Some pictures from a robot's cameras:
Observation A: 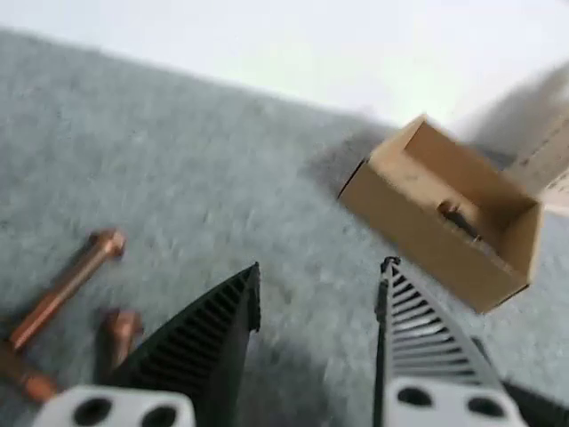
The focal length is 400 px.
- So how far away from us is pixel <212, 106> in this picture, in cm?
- ~37.2cm
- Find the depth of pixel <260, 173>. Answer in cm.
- ~33.5cm
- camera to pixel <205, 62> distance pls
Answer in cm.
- ~39.0cm
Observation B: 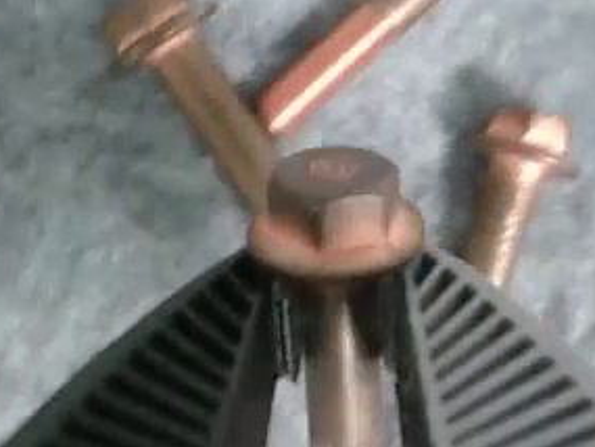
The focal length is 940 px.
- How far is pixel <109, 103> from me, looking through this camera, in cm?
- ~16.3cm
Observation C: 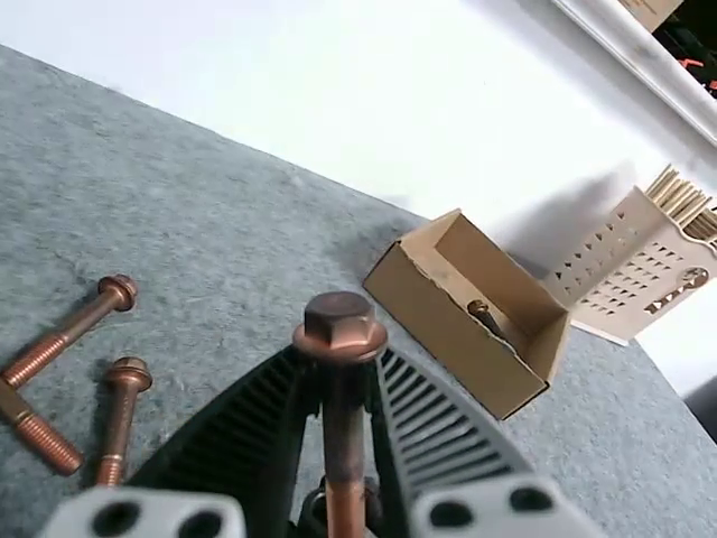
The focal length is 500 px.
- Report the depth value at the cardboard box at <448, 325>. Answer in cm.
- ~37.6cm
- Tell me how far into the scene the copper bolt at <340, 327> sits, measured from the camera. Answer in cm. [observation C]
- ~10.4cm
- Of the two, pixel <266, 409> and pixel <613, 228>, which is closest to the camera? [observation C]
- pixel <266, 409>
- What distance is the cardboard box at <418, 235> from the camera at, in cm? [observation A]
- ~31.7cm
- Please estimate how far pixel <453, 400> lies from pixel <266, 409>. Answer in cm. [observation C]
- ~3.6cm
